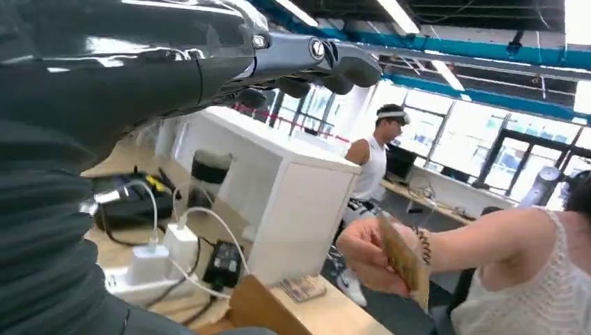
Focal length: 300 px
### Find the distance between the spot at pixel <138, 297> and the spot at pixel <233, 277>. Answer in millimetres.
Around 135 millimetres, point to point.

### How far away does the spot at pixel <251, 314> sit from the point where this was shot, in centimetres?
Around 27.9 centimetres.

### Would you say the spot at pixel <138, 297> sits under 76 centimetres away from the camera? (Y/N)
Y

